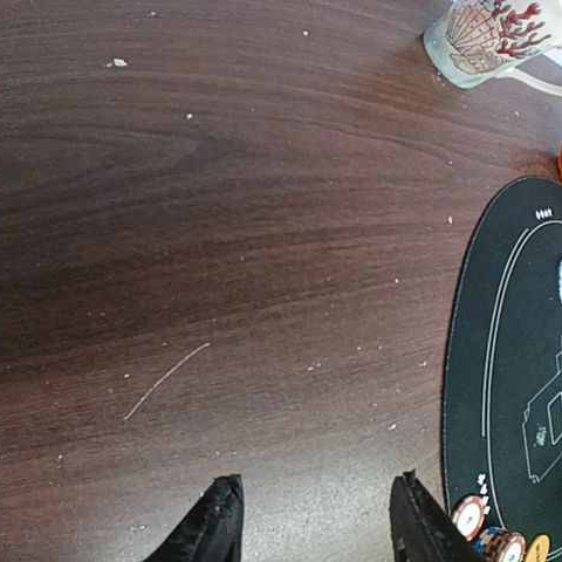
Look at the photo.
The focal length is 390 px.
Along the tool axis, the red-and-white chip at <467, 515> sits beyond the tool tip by 0.094 metres.
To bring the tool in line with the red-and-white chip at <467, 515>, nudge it right.
